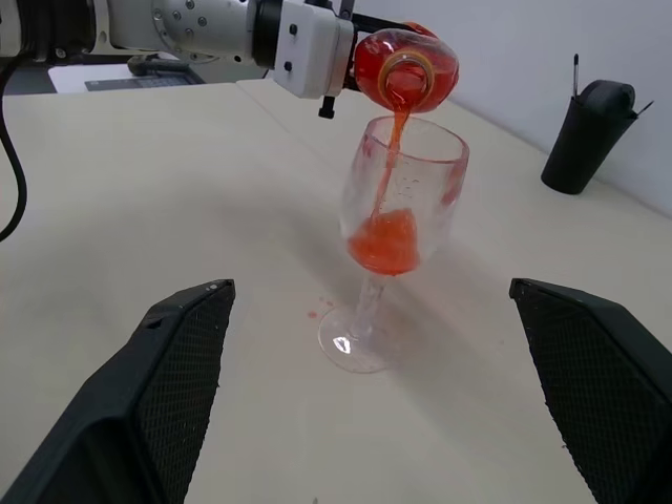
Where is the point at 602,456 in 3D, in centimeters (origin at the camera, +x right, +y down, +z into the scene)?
(4.6, 3.5, 7.0)

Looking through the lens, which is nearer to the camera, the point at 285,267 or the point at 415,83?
the point at 415,83

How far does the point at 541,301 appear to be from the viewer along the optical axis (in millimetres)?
91

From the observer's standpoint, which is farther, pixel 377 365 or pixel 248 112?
pixel 248 112

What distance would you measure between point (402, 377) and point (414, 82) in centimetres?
20.7

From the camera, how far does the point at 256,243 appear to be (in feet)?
1.336

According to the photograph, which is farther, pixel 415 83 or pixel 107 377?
pixel 415 83

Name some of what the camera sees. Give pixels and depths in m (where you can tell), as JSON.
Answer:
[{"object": "shallow red pool", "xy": [383, 239], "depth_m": 0.243}, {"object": "red drink", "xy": [394, 146]}]

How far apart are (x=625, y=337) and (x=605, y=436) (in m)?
0.017

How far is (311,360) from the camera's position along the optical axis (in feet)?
1.023

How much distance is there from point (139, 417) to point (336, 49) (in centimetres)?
25.3

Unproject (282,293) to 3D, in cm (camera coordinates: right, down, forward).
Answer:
(-4.3, 3.6, 36.1)

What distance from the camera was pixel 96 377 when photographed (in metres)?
0.062

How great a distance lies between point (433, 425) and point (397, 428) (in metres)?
0.026

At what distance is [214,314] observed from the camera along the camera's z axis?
0.090m

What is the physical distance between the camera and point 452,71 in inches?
9.52

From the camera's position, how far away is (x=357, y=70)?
244 mm

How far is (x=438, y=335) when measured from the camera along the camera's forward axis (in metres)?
0.351
